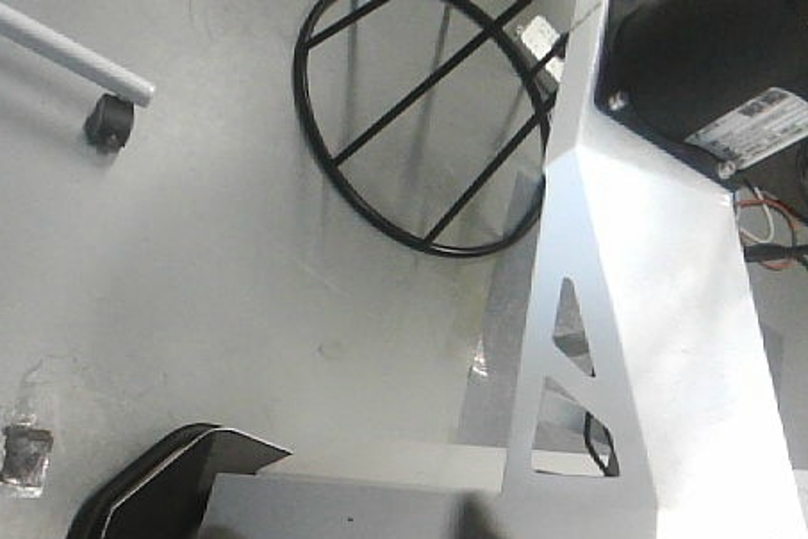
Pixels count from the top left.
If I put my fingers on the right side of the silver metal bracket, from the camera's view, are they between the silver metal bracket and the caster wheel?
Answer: No.
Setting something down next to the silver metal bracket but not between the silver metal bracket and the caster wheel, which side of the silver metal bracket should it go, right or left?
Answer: Right.
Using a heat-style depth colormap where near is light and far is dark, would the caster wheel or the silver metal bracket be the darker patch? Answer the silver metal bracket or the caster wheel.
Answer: The caster wheel.
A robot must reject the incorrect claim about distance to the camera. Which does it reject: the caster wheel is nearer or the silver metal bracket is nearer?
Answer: The caster wheel is nearer.
